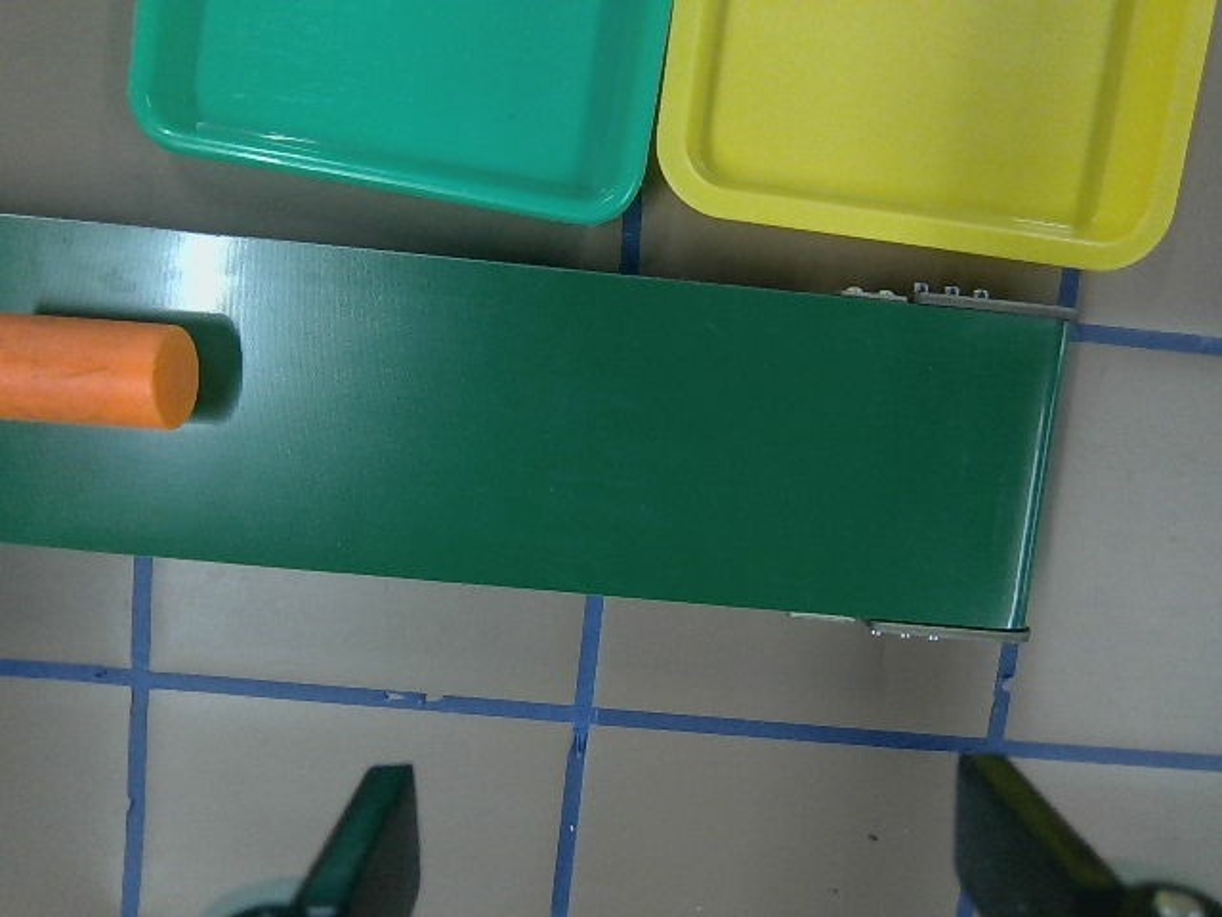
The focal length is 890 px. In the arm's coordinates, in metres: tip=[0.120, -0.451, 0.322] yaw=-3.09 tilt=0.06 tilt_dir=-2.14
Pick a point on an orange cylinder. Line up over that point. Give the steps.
Orange cylinder: pixel (69, 371)
Where the gripper would land: (624, 545)
Gap right in the picture ≈ -0.233 m
Gap up in the picture ≈ 0.086 m
Picture right, in the arm's axes = (cos(yaw), sin(yaw)) = (cos(-3.09), sin(-3.09)) = (-0.999, -0.052)
Picture up, in the arm's axes = (-sin(yaw), cos(yaw)) = (0.052, -0.999)
Move = gap right · picture right + gap up · picture up = -0.233 · (-0.999, -0.052) + 0.086 · (0.052, -0.999) = (0.237, -0.074) m
Goal = tip + move = (0.120, -0.451) + (0.237, -0.074) = (0.357, -0.525) m
Length of the move = √(0.237² + (-0.074)²) = 0.248 m
Lined up before the move (within 0.02 m)? 0.248 ≥ 0.02, so no
